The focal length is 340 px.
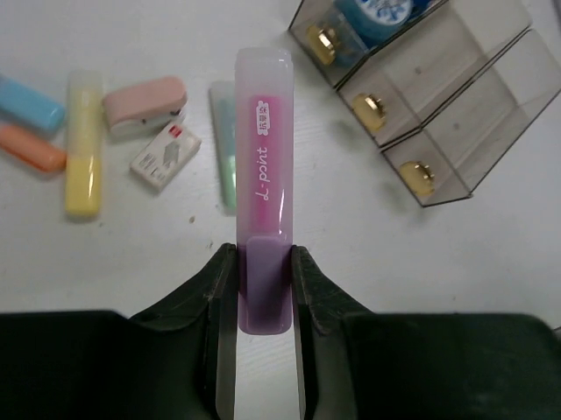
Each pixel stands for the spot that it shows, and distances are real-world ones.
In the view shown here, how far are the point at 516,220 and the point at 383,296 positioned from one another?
0.215 metres

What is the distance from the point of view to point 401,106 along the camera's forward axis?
307 millimetres

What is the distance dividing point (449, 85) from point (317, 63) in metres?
0.176

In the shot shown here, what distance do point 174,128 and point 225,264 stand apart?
204 millimetres

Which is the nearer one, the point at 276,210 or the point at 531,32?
the point at 276,210

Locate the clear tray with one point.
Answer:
(472, 96)

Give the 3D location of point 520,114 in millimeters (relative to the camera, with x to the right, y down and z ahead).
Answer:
(285, -121, 408)

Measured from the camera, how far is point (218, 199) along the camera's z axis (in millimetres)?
303

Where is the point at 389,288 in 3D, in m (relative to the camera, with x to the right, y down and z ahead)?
(0.107, 0.074, 0.345)

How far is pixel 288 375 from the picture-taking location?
29.9 cm

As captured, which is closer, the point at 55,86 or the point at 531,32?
the point at 55,86

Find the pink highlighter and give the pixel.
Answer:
(263, 157)

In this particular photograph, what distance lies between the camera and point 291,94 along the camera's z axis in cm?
13.9

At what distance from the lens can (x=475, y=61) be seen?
1.413 feet

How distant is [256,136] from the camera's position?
13.4 centimetres

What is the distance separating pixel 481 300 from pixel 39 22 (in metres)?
0.502

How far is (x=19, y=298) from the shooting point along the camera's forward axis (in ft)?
0.806

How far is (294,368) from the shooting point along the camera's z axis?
30.2 cm

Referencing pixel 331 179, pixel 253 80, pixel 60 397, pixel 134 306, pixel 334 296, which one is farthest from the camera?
pixel 331 179
